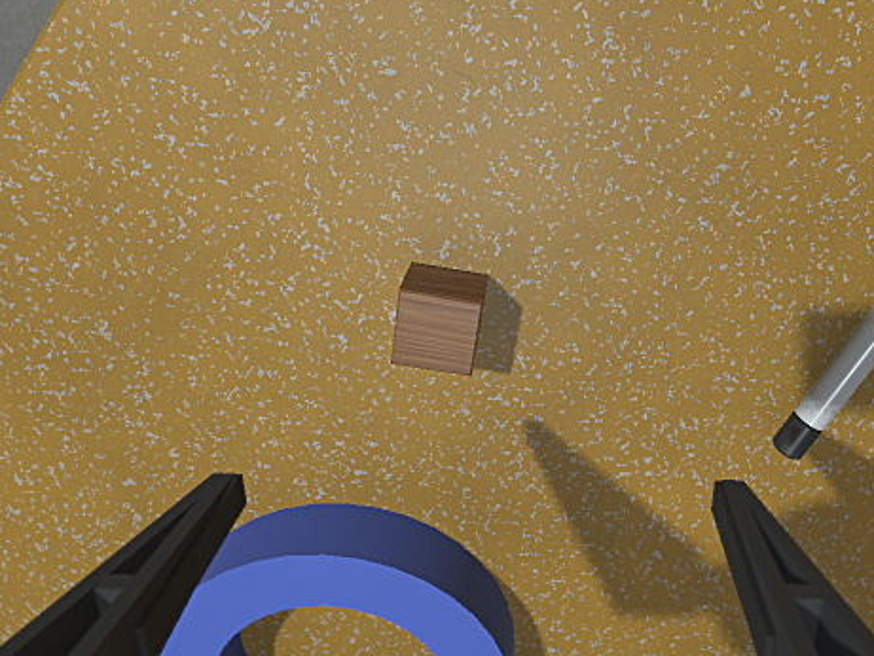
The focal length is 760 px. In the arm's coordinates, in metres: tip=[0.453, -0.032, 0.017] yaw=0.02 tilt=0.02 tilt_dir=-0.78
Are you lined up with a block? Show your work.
Block: pixel (438, 319)
Going straight down, the gripper lands at: (505, 270)
Offset right in the picture ~ -0.016 m
Offset up in the picture ~ -0.006 m
Picture right, in the arm's axes = (cos(yaw), sin(yaw)) = (cos(0.02), sin(0.02)) = (1.000, 0.020)
Picture up, in the arm's axes = (-sin(yaw), cos(yaw)) = (-0.020, 1.000)
Move = offset right * picture right + offset up * picture up = -0.016 * (1.000, 0.020) + (-0.006) * (-0.020, 1.000) = (-0.016, -0.006) m
Target = tip + move = (0.453, -0.032) + (-0.016, -0.006) = (0.437, -0.038) m
Distance to move = sqrt((-0.016)**2 + (-0.006)**2) = 0.017 m
Lined up (within 0.02 m)? 0.017 < 0.02, so yes
